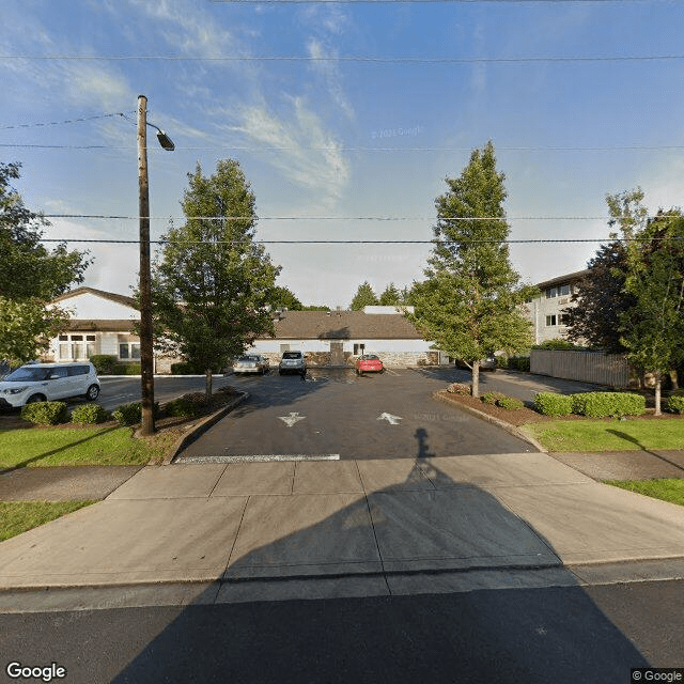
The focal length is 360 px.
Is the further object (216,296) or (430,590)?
(216,296)

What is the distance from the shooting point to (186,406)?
11508mm

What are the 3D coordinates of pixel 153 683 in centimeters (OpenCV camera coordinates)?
(-151, 274, 286)

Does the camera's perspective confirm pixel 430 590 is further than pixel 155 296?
No

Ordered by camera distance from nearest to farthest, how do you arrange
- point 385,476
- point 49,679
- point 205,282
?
point 49,679 < point 385,476 < point 205,282

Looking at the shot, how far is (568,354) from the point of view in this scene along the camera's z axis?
23438 mm

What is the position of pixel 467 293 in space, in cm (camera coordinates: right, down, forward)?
(513, -199, 1459)

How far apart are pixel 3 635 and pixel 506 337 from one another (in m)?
14.3

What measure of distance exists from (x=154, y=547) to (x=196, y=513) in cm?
94

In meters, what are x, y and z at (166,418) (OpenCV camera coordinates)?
(-5.70, 2.48, 11.57)

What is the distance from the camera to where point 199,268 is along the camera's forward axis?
13.1 metres

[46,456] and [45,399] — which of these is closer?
[46,456]

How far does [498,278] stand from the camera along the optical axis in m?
13.7

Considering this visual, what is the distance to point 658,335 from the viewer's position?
11.6 meters

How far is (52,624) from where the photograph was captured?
11.6 feet

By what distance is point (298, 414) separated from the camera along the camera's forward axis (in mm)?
12969

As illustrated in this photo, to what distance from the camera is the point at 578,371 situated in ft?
73.9

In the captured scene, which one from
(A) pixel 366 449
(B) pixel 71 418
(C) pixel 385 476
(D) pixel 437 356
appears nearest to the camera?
(C) pixel 385 476

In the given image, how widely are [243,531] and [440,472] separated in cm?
409

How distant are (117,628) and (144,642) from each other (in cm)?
41

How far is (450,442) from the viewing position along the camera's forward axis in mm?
9352

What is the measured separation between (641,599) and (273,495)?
201 inches

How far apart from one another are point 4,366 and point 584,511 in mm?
22694
